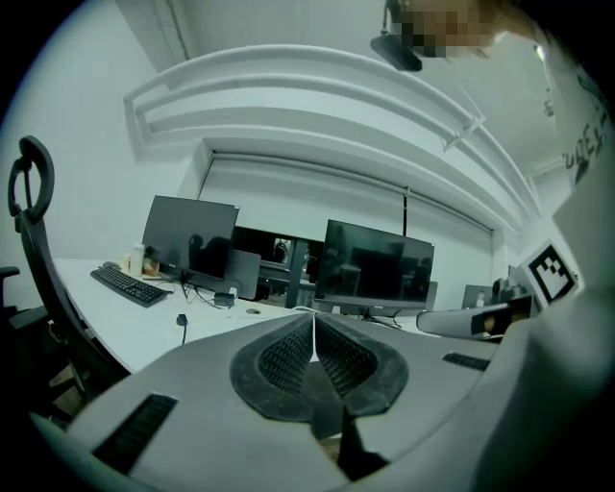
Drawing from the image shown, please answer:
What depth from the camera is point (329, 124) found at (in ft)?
2.78

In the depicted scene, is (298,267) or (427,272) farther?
(298,267)

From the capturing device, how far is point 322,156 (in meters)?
0.96

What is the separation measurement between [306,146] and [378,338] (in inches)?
43.34

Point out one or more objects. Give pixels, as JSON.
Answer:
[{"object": "keyboard", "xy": [132, 285]}]

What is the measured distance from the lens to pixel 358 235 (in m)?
0.61

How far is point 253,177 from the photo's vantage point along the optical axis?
103.0 cm

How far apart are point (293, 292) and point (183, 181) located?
113.7 cm

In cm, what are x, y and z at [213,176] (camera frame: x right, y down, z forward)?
(-79.2, -56.2, 100.6)

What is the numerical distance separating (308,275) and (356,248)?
1.745ft

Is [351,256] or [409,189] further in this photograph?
[409,189]

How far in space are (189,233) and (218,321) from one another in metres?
0.45

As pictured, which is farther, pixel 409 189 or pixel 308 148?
pixel 409 189

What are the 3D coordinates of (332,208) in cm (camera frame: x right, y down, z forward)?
(16.7, -27.0, 105.6)

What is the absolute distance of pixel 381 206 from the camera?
109.3cm

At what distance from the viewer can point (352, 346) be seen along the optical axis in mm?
67

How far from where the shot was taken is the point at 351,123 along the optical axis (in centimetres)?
81.2

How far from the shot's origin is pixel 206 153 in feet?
3.00
